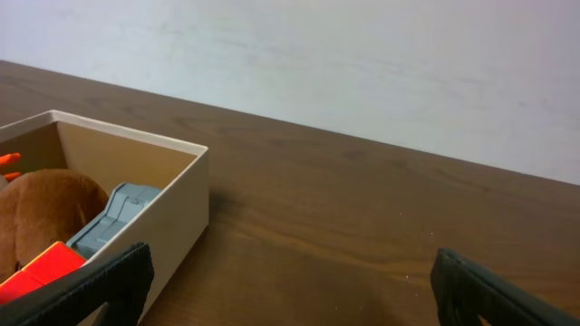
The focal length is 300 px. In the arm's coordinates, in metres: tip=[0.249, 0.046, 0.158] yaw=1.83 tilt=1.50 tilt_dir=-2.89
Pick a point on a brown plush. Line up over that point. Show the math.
Brown plush: pixel (45, 204)
Spot straight below the gripper: below the image
Error right in the image ~ -0.178 m
Error up in the image ~ 0.110 m
Image right, in the arm's axes = (cos(yaw), sin(yaw)) = (cos(1.83), sin(1.83)) = (-0.256, 0.967)
Image up, in the arm's axes = (-sin(yaw), cos(yaw)) = (-0.967, -0.256)
Move = error right * image right + error up * image up = -0.178 * (-0.256, 0.967) + 0.110 * (-0.967, -0.256) = (-0.061, -0.200) m
Target = tip + move = (0.249, 0.046) + (-0.061, -0.200) = (0.188, -0.154) m
Length of the move = sqrt((-0.061)**2 + (-0.200)**2) = 0.209 m
Lined up before the move (within 0.02 m)? 0.209 >= 0.02, so no
